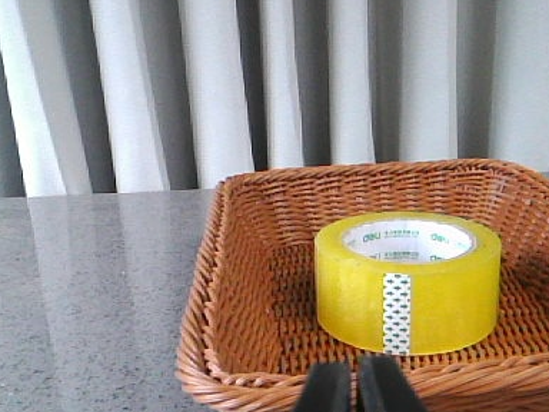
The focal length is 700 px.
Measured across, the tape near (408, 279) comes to 102 mm.
